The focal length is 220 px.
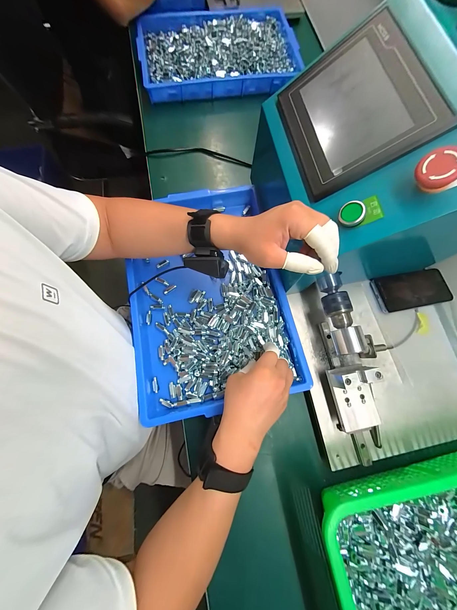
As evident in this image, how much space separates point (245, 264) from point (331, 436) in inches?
13.72

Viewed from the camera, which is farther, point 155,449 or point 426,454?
point 155,449

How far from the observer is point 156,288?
1.441 ft

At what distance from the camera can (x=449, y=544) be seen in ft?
1.102

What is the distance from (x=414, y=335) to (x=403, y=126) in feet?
1.134

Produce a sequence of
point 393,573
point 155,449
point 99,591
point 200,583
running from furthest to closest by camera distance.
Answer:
point 155,449 > point 393,573 > point 200,583 > point 99,591

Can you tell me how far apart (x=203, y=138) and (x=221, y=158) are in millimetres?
102

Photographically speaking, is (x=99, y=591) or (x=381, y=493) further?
(x=381, y=493)

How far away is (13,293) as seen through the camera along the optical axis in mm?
195

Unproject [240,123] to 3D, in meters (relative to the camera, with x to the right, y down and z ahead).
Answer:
(0.033, -0.499, 0.597)

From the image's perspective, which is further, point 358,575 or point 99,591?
point 358,575

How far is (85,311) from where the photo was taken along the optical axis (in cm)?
27.7

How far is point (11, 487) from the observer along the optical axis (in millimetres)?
161

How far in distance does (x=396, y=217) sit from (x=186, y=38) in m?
0.784

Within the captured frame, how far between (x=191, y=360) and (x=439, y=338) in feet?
1.550

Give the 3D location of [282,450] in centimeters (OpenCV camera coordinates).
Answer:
(9.4, 25.5, 38.1)

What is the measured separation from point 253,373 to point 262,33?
904mm

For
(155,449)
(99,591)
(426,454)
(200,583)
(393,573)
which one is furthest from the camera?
(155,449)

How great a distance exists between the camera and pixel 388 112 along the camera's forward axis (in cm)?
25.4

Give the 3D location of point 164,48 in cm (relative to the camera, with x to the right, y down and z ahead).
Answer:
(-17.3, -69.9, 59.0)

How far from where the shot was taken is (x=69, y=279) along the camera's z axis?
10.74 inches

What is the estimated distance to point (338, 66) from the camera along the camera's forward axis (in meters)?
0.293

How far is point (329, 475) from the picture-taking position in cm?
37.9
